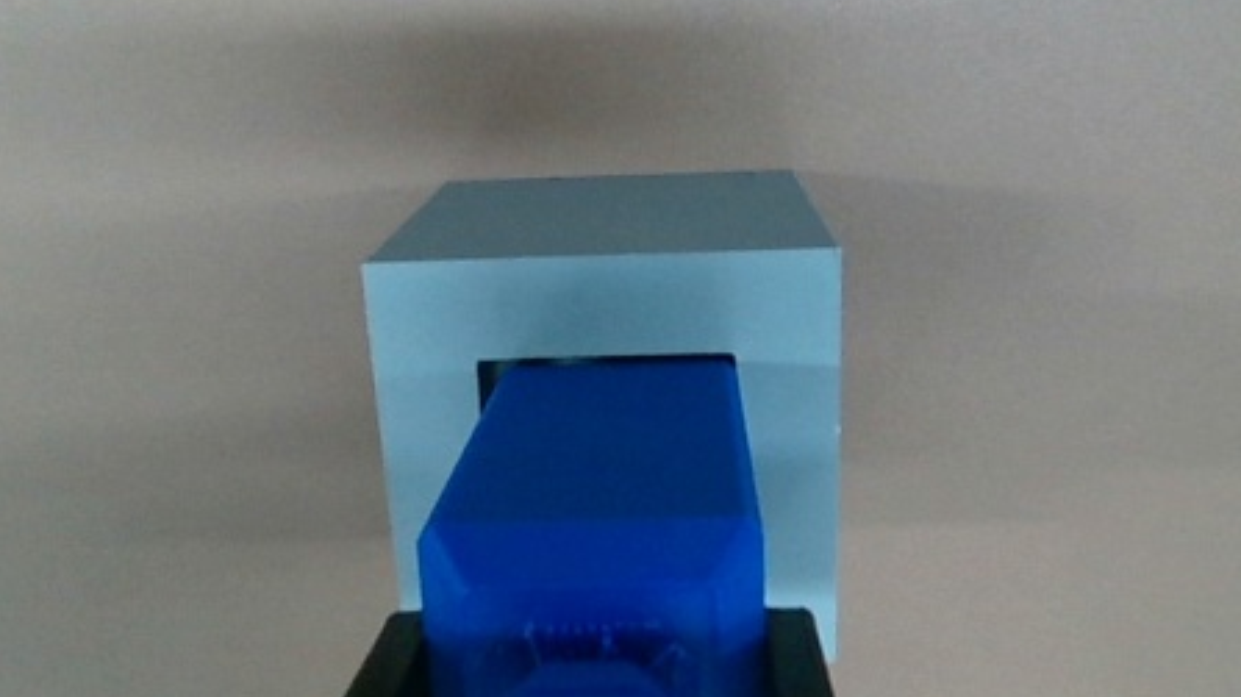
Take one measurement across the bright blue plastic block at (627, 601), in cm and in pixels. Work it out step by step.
Physical size ≈ 4.4 cm
Edge pixels: (422, 609), (761, 596)
Size in the image = √((761 − 422)² + (609 − 596)²) = 339 px
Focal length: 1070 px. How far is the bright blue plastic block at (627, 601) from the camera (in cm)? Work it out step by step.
Depth = focal length × physical size ÷ size in the image = 1070 × 4.4 ÷ 339 = 13.9 cm
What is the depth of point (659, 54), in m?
0.269
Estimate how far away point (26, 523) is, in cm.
29.9
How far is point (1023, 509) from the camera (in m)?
0.302
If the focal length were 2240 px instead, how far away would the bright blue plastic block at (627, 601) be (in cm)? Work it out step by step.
Depth = focal length × physical size ÷ size in the image = 2240 × 4.4 ÷ 339 = 29.1 cm
